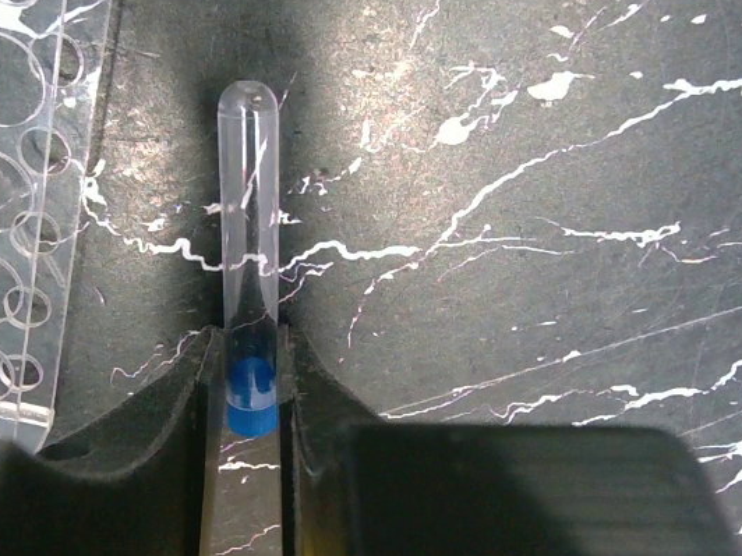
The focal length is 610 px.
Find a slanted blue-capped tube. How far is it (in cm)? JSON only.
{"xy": [248, 110], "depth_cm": 12.7}
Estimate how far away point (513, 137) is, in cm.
13.1
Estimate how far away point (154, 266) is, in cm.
14.3
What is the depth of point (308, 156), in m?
0.132
